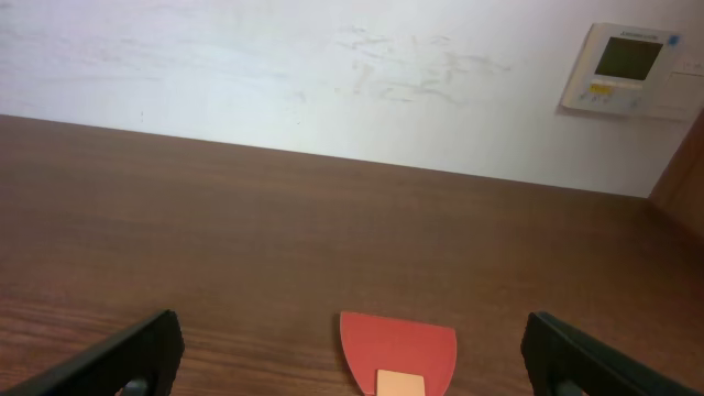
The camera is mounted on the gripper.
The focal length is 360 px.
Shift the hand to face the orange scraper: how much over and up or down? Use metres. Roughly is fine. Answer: 0.04 metres to the right; 0.15 metres down
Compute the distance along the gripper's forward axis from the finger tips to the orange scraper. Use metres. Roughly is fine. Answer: About 0.13 metres
